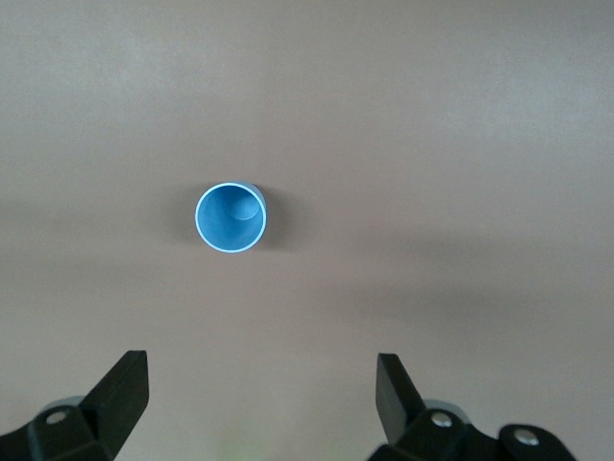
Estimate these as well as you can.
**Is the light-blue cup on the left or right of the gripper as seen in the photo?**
left

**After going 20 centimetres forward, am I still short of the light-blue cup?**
yes

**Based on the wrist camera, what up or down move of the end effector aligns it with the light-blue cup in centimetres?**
3 centimetres up

